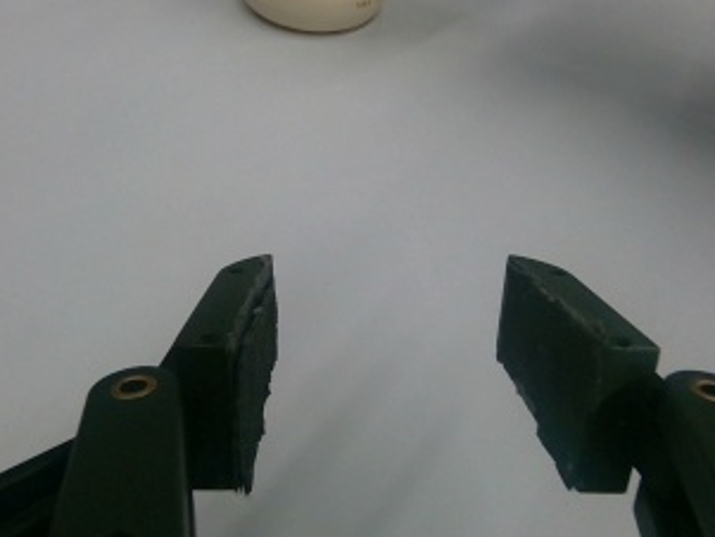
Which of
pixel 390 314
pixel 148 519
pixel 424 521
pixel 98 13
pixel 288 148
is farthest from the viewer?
pixel 98 13

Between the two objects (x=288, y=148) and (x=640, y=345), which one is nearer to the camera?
(x=640, y=345)

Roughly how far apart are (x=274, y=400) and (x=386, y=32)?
27.0 centimetres

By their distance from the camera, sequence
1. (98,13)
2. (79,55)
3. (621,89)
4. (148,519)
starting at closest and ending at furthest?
(148,519)
(79,55)
(98,13)
(621,89)

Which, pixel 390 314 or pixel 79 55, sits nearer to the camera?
pixel 390 314

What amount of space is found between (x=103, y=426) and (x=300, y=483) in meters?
0.126

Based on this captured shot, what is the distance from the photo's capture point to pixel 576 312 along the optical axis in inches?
3.10

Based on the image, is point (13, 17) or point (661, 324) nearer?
point (661, 324)

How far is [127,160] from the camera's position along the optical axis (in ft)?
0.826

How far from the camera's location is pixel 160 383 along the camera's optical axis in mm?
70

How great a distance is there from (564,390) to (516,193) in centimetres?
21.0

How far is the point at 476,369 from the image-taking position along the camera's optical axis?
21.0 centimetres

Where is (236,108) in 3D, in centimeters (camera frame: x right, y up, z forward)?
(-6.8, 9.0, 28.5)

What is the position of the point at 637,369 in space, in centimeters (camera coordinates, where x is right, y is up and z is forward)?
(3.8, -1.4, 7.0)

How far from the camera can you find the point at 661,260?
0.851ft

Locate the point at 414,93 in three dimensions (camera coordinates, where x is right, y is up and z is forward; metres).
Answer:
(0.035, 0.107, 0.314)

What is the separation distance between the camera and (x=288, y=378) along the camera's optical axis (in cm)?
19.7

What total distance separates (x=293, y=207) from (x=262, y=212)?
0.015m

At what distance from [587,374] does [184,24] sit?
13.36 inches

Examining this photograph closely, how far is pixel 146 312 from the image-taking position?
0.672ft

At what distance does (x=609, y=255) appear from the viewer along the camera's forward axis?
0.256 m

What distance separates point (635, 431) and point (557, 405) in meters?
0.011

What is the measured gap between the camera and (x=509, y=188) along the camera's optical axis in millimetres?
275
